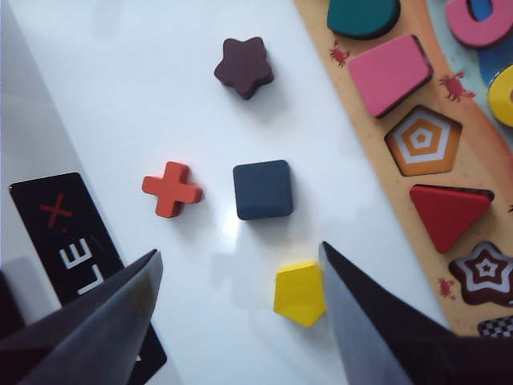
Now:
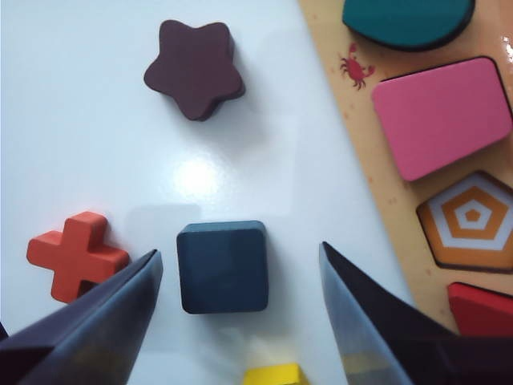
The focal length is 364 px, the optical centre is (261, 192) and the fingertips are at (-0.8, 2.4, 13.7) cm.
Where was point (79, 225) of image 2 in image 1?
[175, 165]
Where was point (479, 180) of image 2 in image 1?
[421, 113]
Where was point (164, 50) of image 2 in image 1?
[226, 56]
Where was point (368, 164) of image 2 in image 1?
[352, 113]
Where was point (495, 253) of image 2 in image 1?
[439, 161]
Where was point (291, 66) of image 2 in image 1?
[301, 59]
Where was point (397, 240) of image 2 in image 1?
[375, 162]
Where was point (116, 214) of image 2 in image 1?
[194, 163]
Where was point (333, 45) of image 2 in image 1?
[325, 42]
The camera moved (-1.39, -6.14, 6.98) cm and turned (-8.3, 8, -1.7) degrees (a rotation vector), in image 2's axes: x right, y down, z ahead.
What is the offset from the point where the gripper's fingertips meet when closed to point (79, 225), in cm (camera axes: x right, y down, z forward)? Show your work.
In image 1: (175, 165)
Lens distortion: small
Without the rotation = (175, 165) rotated by (8.3, -8, 1.7) degrees = (118, 105)
Shift in y = 105 − 225 = -120 px
Pixels from centre = 105 − 192 = -87 px
Depth = (focal length × move down − pixels from centre × move ahead) ÷ shift = (364 × (-6.14) − (-87) × 6.98) ÷ (-120) = (-2234.96 − (-607.26)) ÷ (-120) = -1627.7 ÷ (-120) = 13.6 cm
Right of the camera = (x − centre x) × depth ÷ focal length = (79 − 261) × 13.6 ÷ 364 = -6.8 cm
Down from the camera = (y − centre y) × depth ÷ focal length = (225 − 192) × 13.6 ÷ 364 = 1.2 cm
Offset = (right, down, depth) − fingertips = (-6.8, 1.2, 13.6) − (-0.8, 2.4, 13.7) = (-6.0, -1.2, -0.1) cm
Between the fingers? no
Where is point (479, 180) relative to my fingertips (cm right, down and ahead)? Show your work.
In image 1: (421, 113)
Lens distortion: small
Without the rotation = (421, 113) rotated by (8.3, -8, 1.7) degrees = (372, 65)
Shift in y = 65 − 180 = -115 px
Pixels from centre = 65 − 192 = -127 px
Depth = (focal length × move down − pixels from centre × move ahead) ÷ shift = (364 × (-6.14) − (-127) × 6.98) ÷ (-115) = (-2234.96 − (-886.46)) ÷ (-115) = -1348.5 ÷ (-115) = 11.7 cm
Right of the camera = (x − centre x) × depth ÷ focal length = (479 − 261) × 11.7 ÷ 364 = 7.0 cm
Down from the camera = (y − centre y) × depth ÷ focal length = (180 − 192) × 11.7 ÷ 364 = -0.4 cm
Offset = (right, down, depth) − fingertips = (7.0, -0.4, 11.7) − (-0.8, 2.4, 13.7) = (7.8, -2.8, -2.0) cm
Between the fingers? no
